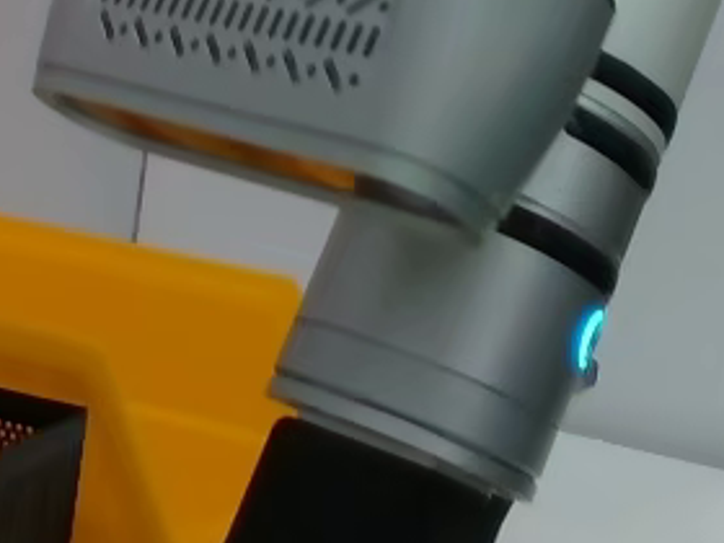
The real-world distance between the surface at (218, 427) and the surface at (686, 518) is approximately 27.5 centimeters.
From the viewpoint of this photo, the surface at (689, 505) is 78.1 centimeters away.
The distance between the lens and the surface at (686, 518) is 76.2 centimeters.
